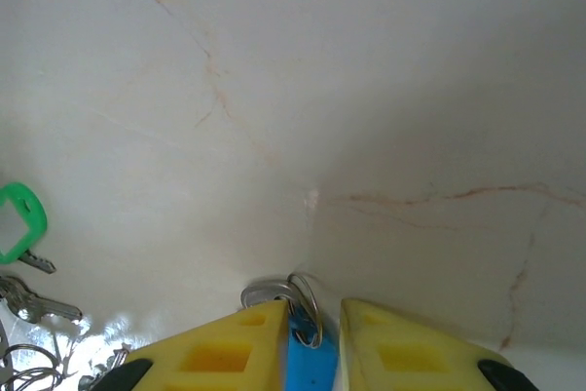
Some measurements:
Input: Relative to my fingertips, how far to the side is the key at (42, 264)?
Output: To line the gripper up with the key at (42, 264), it needs to move 10.9cm left.
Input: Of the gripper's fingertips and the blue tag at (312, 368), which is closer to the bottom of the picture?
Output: The blue tag at (312, 368) is closer to the bottom edge than the gripper's fingertips.
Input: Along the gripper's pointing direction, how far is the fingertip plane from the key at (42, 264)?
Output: Ignoring sideways offset, the key at (42, 264) is ahead of the fingertips along the gripper's axis by 5.0cm.
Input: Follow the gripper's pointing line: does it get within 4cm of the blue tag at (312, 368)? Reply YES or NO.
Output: YES.
